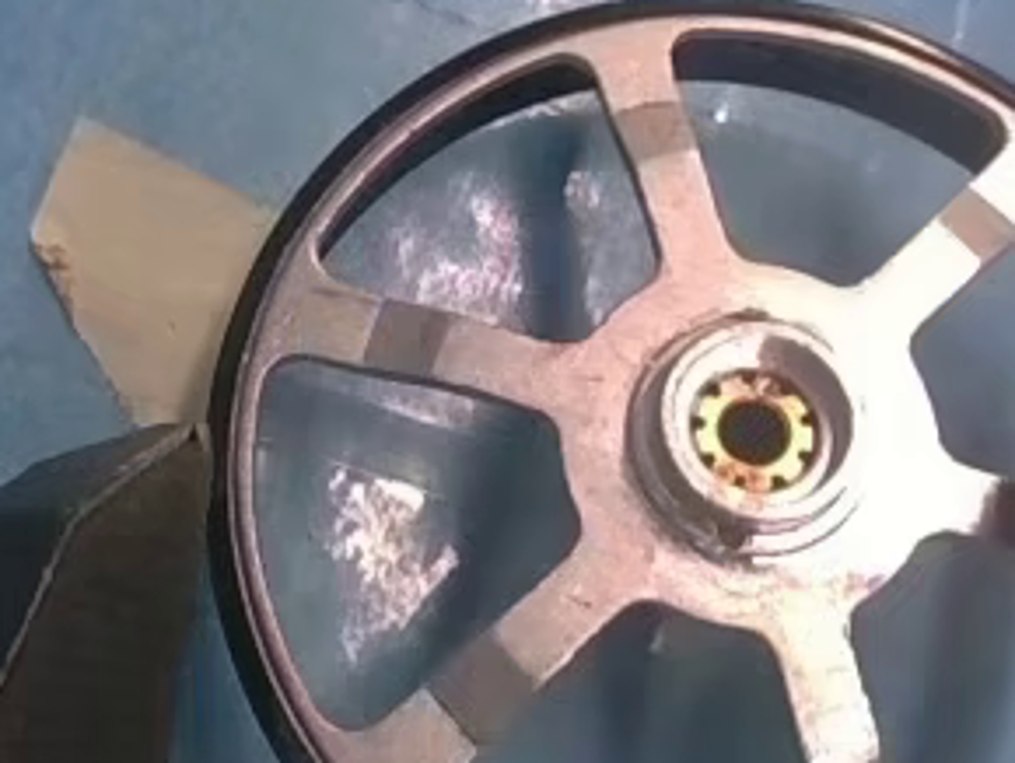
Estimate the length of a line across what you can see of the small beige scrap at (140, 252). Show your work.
Physical span ≈ 2.1 cm
Opposite edges: (99, 366), (174, 162)
Span in pixels = √((174 − 99)² + (366 − 162)²) = 217 px
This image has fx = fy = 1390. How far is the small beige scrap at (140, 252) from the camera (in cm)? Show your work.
Depth = focal length × physical span / span in pixels = 1390 × 2.1 / 217 = 13.5 cm
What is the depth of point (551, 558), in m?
0.129
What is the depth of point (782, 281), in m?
0.111
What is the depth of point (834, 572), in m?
0.107
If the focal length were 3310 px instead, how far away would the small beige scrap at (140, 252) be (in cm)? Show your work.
Depth = focal length × physical span / span in pixels = 3310 × 2.1 / 217 = 32.0 cm
